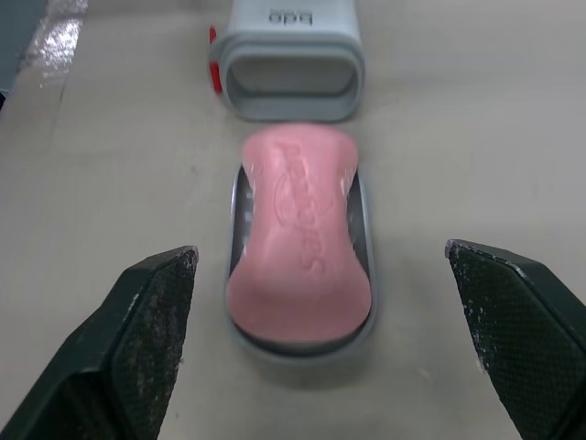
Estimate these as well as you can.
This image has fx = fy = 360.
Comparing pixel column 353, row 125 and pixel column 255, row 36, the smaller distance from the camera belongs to pixel column 255, row 36.
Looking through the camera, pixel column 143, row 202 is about sixteen centimetres away.
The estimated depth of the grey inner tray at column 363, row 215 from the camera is fifteen centimetres.
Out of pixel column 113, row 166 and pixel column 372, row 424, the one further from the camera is pixel column 113, row 166.
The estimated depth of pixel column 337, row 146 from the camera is fourteen centimetres.
